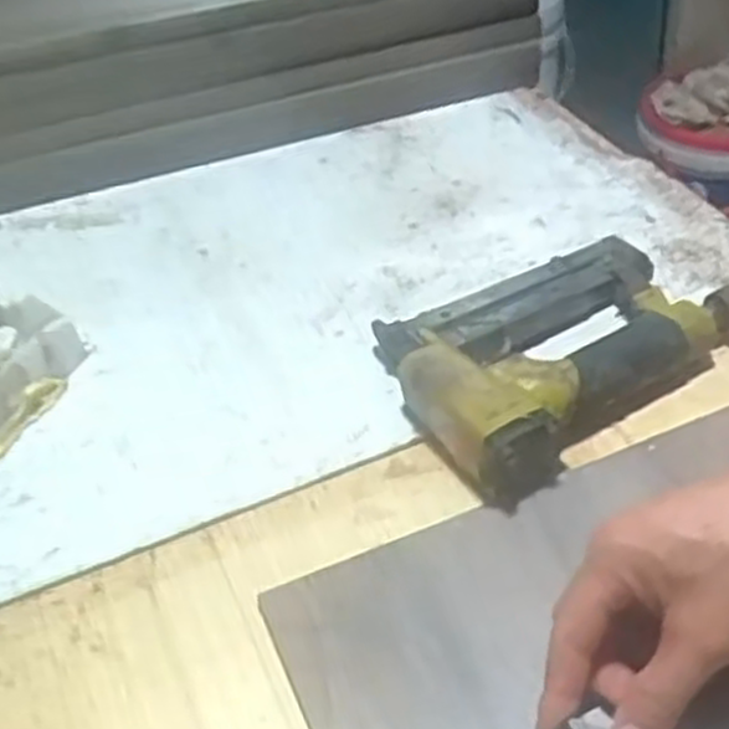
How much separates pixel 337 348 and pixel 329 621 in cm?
20.4

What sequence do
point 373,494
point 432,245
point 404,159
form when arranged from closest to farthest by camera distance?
point 373,494 → point 432,245 → point 404,159

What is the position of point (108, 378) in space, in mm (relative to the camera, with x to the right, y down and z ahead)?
(-150, 10, 615)

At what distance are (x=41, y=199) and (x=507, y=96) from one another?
0.381 m

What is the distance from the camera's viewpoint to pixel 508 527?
1.577 ft

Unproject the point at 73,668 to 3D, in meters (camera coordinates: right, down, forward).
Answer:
(-0.132, 0.140, 0.462)

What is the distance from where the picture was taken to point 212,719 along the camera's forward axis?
430 mm

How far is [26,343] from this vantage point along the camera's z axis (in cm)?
59.0

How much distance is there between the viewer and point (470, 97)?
84.8cm

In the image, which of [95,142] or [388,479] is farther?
[95,142]

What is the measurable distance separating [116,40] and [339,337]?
29.0 centimetres

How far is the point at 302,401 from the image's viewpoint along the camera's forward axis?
0.577m

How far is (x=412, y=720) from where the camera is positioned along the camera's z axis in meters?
0.416

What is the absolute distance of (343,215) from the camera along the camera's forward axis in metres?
0.731

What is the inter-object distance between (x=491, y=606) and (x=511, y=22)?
0.547m

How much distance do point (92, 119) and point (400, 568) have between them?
0.460 m

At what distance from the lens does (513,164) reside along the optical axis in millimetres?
765

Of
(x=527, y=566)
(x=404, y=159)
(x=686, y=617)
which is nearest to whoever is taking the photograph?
(x=686, y=617)

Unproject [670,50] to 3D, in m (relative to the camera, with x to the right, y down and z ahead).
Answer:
(0.642, -0.657, 2.054)

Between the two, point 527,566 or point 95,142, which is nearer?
point 527,566

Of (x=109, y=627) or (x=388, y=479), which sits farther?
(x=388, y=479)

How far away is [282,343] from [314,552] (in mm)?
173

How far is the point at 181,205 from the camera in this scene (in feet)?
2.507
